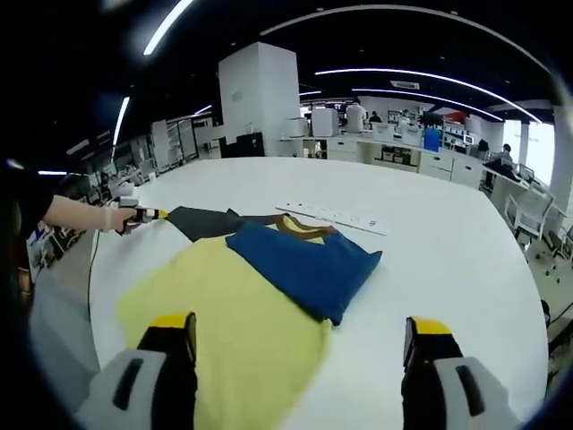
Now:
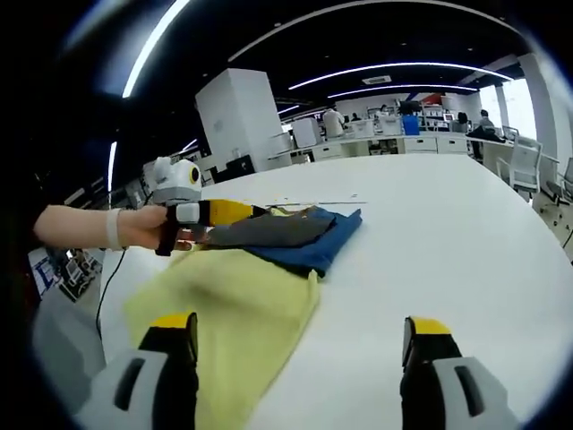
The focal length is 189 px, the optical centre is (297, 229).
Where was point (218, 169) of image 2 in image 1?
[228, 141]
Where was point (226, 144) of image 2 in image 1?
[240, 117]
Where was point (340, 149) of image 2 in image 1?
[355, 146]
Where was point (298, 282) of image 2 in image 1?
[311, 324]
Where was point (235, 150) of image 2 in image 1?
[249, 124]
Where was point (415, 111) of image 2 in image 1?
[436, 124]
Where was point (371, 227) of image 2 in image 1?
[386, 267]
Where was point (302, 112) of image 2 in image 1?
[322, 98]
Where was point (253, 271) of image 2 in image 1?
[263, 300]
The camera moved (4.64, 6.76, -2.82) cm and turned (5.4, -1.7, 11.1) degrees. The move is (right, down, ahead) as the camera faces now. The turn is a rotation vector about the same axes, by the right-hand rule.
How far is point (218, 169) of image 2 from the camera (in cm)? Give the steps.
Same point in image 1: (228, 141)
Lens distortion: too large to triangulate
Depth ≈ 317.2 cm
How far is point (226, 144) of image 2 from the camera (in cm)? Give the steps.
Same point in image 1: (240, 117)
Lens distortion: too large to triangulate
Depth ≈ 283.8 cm
